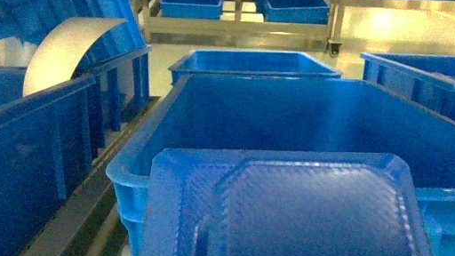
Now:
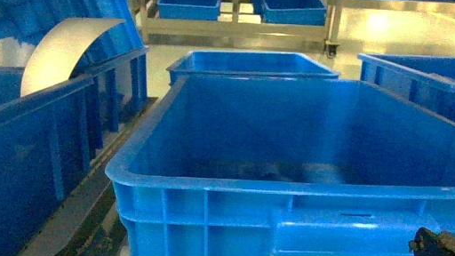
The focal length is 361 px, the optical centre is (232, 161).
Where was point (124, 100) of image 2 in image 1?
[127, 99]
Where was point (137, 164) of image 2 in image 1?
[138, 164]
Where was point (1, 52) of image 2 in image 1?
[3, 52]
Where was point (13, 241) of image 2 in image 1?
[15, 240]
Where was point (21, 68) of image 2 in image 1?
[24, 68]
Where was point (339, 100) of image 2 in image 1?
[342, 100]
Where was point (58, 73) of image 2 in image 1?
[60, 73]
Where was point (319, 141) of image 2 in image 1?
[321, 141]
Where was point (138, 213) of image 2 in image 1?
[138, 214]
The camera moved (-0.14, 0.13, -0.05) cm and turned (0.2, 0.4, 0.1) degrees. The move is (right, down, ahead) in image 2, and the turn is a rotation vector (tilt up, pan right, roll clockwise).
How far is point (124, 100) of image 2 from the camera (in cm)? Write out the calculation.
In image 1: (127, 99)
Lens distortion: small
Corrected for the turn = (127, 99) rotated by (-0.2, -0.4, -0.1) degrees = (124, 100)
Disparity in x = 124 - 124 = 0 px, too small to triangulate
Estimated depth ≈ 83.4 cm
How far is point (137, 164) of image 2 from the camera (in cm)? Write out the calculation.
In image 1: (138, 164)
Lens distortion: small
Corrected for the turn = (138, 164) rotated by (-0.2, -0.4, -0.1) degrees = (135, 165)
Disparity in x = 135 - 137 = -2 px, too small to triangulate
Estimated depth ≈ 26.0 cm
